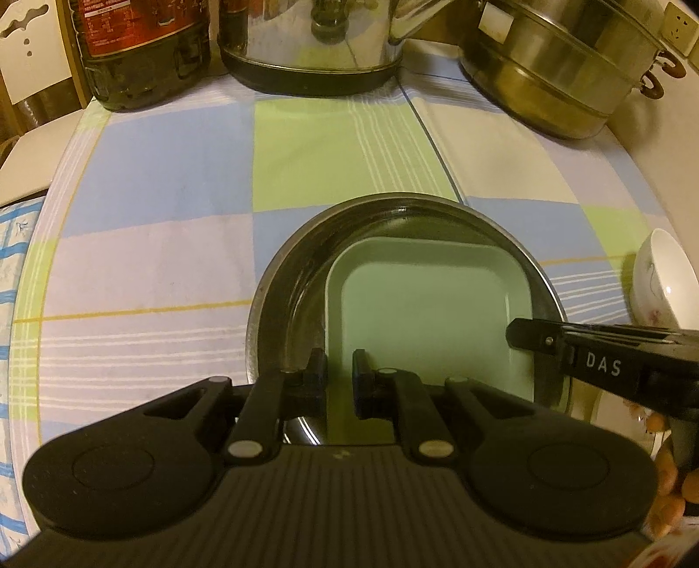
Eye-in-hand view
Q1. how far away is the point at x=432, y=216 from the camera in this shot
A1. Estimated at 220 mm.

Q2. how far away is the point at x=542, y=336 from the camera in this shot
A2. Estimated at 162 mm.

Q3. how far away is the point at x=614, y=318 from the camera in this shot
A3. Estimated at 233 mm.

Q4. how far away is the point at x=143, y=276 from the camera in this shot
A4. Estimated at 200 mm.

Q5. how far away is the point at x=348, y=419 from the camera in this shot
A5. Estimated at 156 mm.

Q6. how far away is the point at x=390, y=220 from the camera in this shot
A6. Estimated at 214 mm.

